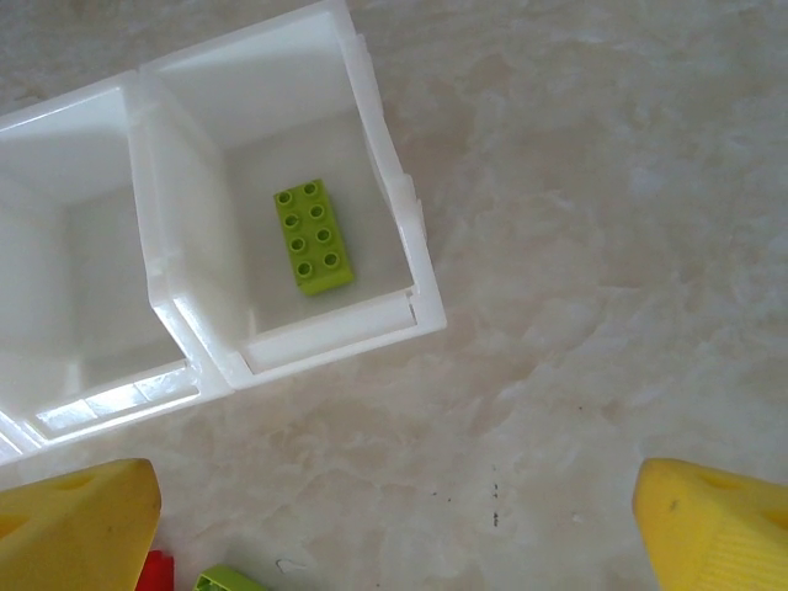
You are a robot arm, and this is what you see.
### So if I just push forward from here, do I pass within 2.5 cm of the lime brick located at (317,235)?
No

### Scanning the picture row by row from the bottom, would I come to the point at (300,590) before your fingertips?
Yes

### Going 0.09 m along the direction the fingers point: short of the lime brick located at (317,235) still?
Yes

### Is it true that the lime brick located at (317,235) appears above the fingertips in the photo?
Yes

